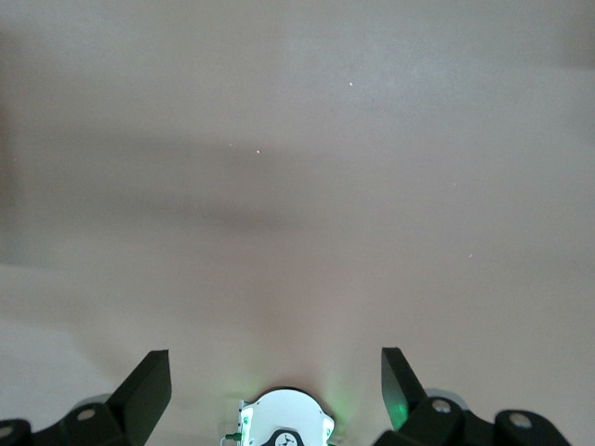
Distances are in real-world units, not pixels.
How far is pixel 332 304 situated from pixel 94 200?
1.470ft

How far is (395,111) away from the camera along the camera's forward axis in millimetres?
534

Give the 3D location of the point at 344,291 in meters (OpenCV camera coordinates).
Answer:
(0.078, 0.118, 0.634)

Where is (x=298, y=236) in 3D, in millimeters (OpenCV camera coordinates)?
(-2, 20, 607)

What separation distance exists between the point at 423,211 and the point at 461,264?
118mm

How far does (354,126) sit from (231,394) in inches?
22.36

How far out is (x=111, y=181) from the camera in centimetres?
59.5

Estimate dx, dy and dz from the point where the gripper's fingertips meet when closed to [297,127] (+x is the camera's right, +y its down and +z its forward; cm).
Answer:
(0.6, -20.8, 38.6)

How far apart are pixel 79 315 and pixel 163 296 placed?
0.178m

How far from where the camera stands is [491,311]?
631mm

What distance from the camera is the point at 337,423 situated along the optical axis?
2.401 ft

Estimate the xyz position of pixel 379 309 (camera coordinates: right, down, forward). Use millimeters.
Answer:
(143, 153, 642)

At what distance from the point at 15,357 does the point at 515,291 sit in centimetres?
96.9

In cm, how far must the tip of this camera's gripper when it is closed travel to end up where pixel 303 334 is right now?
52.5

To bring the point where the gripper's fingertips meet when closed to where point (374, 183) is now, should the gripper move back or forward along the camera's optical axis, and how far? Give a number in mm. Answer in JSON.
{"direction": "forward", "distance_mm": 407}

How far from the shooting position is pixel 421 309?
25.09 inches

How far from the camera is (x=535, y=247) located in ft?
1.931

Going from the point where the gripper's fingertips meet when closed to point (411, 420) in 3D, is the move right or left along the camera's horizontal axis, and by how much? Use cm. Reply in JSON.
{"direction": "right", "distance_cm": 4.2}

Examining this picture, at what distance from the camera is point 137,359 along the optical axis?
27.89 inches

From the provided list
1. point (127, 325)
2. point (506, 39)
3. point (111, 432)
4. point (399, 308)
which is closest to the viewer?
point (111, 432)

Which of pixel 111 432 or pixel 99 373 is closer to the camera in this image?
pixel 111 432

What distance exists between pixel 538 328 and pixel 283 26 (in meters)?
0.661

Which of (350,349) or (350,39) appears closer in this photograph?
(350,39)

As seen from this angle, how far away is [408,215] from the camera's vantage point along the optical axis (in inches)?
22.98

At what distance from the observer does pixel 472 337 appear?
0.649 metres

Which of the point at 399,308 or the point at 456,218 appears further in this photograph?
the point at 399,308

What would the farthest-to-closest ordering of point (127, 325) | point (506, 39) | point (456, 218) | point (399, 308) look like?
1. point (127, 325)
2. point (399, 308)
3. point (456, 218)
4. point (506, 39)
